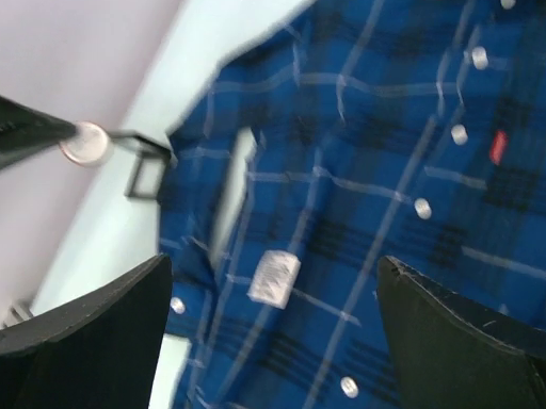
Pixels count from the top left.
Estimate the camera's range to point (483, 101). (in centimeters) 37.0 cm
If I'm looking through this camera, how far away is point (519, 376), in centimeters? 6.0 cm
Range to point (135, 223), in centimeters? 58.7 cm
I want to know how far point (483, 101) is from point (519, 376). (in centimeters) 36.5 cm
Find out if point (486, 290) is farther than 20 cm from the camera yes
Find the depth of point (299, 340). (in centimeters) 38.5 cm
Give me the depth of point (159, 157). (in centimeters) 59.4 cm
